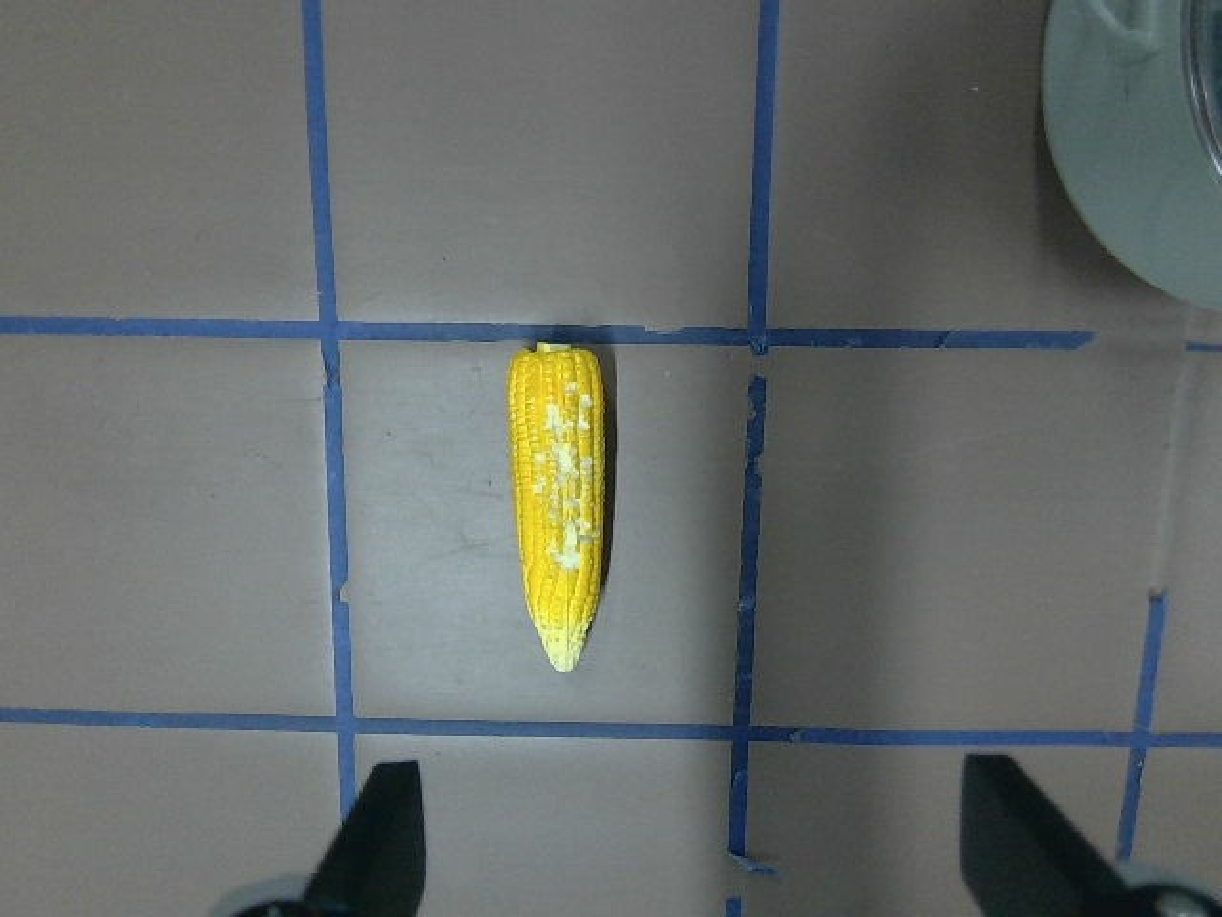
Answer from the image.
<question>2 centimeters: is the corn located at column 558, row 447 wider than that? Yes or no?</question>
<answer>Yes</answer>
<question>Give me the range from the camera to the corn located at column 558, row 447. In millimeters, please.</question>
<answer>452 millimeters</answer>
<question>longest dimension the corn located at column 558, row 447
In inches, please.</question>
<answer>7.1 inches</answer>
